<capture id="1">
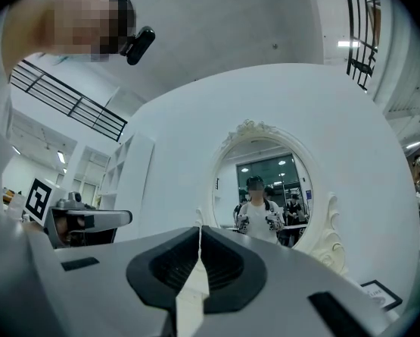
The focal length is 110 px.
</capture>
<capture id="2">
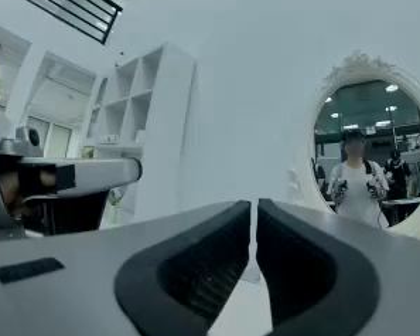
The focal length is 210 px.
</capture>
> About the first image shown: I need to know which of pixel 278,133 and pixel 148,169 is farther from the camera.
pixel 148,169
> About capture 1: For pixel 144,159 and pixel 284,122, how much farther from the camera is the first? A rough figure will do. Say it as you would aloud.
five hundred seventy-one millimetres
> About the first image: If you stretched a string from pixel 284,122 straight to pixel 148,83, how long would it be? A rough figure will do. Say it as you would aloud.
five thousand five hundred fifty-four millimetres
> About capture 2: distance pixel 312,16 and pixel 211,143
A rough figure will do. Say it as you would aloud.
eight hundred fifty-four millimetres
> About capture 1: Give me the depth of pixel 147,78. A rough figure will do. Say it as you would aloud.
three thousand six hundred thirty millimetres
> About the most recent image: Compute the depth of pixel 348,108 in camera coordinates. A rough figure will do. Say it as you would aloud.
seven hundred three millimetres
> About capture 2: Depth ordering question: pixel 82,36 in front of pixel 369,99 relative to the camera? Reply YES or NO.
NO
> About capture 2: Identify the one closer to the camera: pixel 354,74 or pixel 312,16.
pixel 354,74
